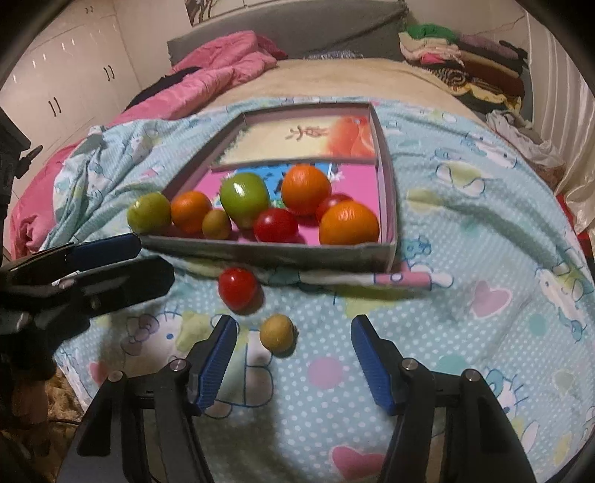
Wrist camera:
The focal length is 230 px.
Question: Answer this for the image: the point at [461, 305] closer to the camera than the point at [379, 75]? (yes/no)
Answer: Yes

Question: Who's closer to the camera, the point at [429, 362] or the point at [111, 215]?
Answer: The point at [429, 362] is closest.

Question: Estimate the distance that separates the point at [112, 241] and the point at [235, 288].
Answer: Somewhere around 0.096 metres.

Question: does the camera sit more than 0.24 metres from the point at [235, 288]
(yes/no)
Answer: No

Question: Estimate the true distance between the point at [461, 305] and the point at [379, 75].
Answer: Around 0.865 metres, point to point.

